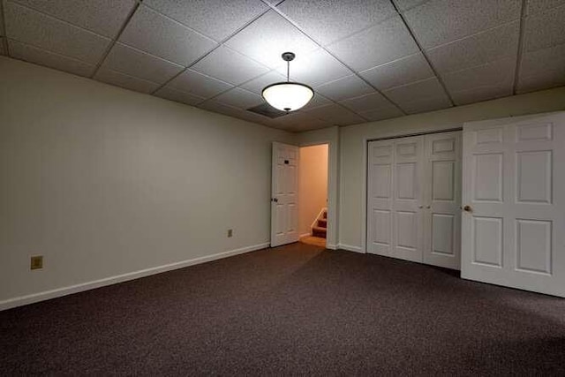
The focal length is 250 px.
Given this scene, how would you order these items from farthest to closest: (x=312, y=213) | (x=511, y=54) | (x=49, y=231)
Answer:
(x=312, y=213)
(x=49, y=231)
(x=511, y=54)

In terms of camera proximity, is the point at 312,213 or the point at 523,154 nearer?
the point at 523,154

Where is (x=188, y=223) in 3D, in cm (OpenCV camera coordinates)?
(-138, 52, 371)

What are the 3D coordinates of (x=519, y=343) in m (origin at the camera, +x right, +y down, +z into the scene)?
(1.79, 1.17, 1.92)

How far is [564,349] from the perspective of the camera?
1.86 m

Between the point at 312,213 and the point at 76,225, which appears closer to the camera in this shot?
the point at 76,225

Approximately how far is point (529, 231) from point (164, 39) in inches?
167

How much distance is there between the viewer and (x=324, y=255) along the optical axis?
4312 mm

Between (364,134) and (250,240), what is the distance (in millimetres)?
2781

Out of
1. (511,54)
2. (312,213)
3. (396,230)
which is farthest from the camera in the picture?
(312,213)

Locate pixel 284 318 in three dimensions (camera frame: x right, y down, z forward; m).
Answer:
(0.02, 1.16, 2.26)

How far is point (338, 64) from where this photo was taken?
7.95ft

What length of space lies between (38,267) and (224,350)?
7.17 feet

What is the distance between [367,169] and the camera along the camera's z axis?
15.0 ft

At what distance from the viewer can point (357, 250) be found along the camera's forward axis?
4574 mm

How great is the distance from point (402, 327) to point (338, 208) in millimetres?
2753

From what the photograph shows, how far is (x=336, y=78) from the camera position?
2.73 meters

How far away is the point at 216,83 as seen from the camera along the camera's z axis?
2.91 meters

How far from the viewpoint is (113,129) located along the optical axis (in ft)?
9.88

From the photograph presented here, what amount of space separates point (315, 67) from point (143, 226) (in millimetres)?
2812

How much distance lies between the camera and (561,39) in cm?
198

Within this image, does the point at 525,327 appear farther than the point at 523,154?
No

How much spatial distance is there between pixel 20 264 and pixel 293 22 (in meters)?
3.30
